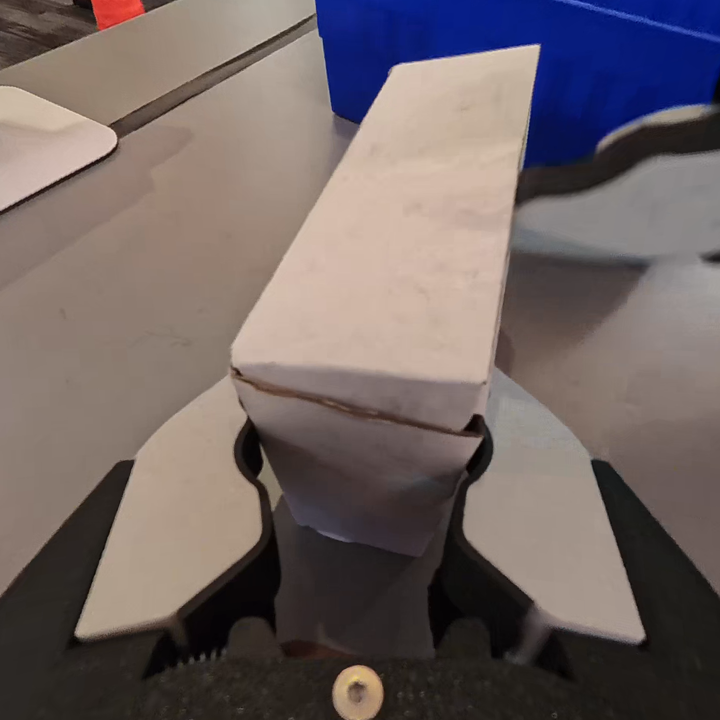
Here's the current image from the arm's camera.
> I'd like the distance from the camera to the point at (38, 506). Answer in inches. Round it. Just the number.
7
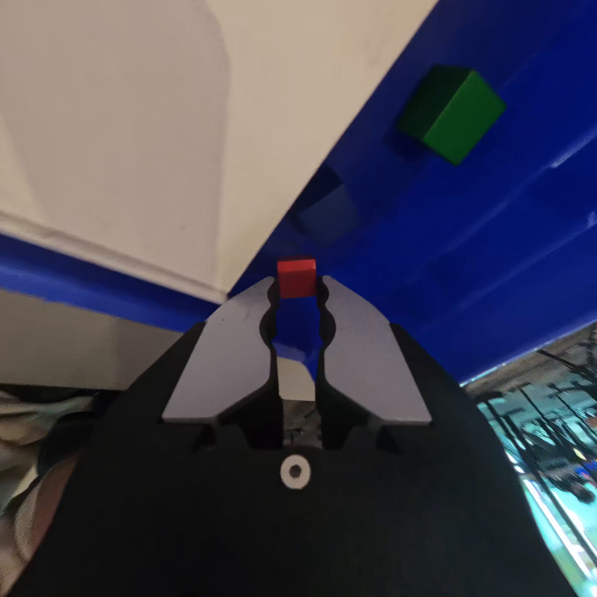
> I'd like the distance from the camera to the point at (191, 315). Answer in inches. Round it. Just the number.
5
